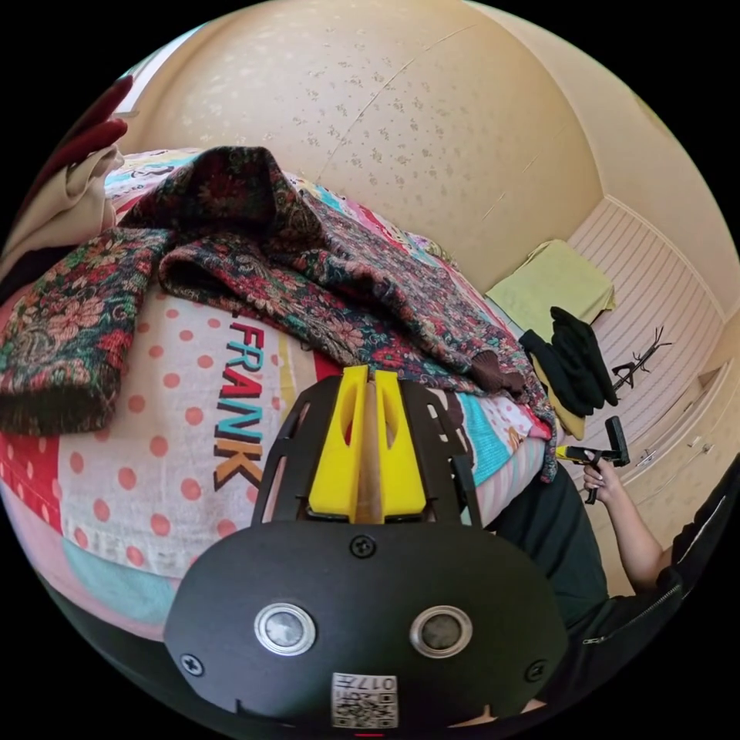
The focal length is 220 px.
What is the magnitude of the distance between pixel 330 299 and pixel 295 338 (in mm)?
86

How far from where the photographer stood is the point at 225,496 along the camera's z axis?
8.8cm

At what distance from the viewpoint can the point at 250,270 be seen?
17.9 cm

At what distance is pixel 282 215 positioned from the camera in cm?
19.8

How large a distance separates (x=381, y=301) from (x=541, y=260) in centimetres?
299.6

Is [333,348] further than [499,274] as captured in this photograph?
No

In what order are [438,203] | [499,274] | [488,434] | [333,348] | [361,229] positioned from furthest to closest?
[499,274], [438,203], [361,229], [488,434], [333,348]

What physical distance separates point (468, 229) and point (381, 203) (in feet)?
2.970

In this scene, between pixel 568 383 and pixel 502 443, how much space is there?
677 mm

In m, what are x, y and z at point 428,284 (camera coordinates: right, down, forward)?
(0.176, -0.297, 0.644)

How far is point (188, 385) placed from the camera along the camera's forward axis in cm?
10.4

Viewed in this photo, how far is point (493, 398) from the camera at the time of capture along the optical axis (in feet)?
1.109

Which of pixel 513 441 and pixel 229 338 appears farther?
pixel 513 441

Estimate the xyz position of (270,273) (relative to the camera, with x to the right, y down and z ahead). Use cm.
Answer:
(-11.3, -11.5, 20.8)

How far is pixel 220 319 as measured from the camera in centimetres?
14.4

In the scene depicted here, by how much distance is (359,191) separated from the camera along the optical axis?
1276mm

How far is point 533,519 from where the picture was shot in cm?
35.5

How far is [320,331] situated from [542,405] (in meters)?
0.564

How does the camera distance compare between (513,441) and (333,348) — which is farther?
(513,441)

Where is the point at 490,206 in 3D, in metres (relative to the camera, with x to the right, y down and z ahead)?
(1.120, -1.639, 1.521)

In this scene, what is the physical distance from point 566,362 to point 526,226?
7.208ft

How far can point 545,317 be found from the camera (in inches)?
75.75

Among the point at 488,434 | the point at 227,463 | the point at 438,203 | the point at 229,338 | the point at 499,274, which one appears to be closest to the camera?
the point at 227,463
